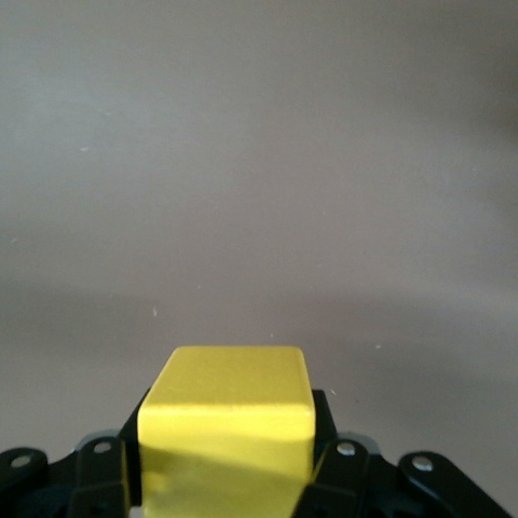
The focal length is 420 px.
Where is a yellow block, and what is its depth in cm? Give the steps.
Position in the image: (228, 416)
Endpoints: (138, 432), (313, 432)
Span in the image = 313 - 138 = 175 px
Physical span: about 4.9 cm
Depth = focal length * physical span / span in the image = 420 * 4.9 / 175 = 11.8 cm
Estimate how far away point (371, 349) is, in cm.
35.9
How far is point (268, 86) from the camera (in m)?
0.33
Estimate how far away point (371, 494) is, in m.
0.10
